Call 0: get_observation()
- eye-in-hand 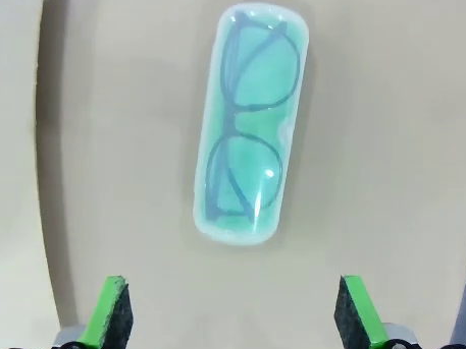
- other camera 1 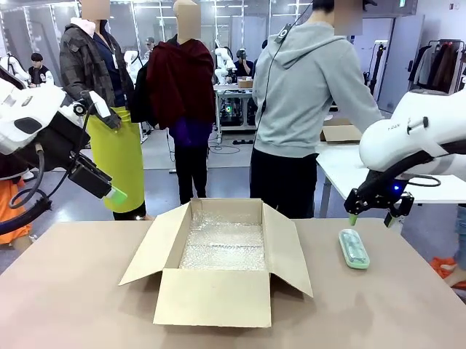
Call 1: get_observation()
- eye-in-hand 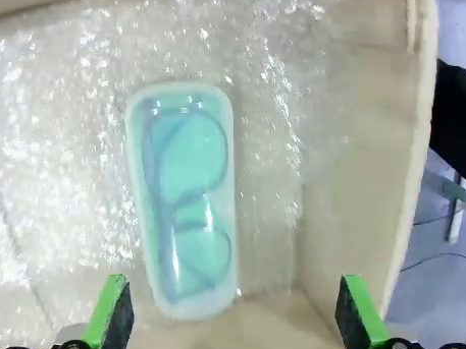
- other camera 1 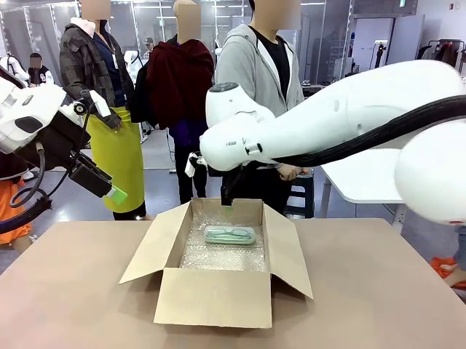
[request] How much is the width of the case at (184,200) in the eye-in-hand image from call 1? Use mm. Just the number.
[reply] 59
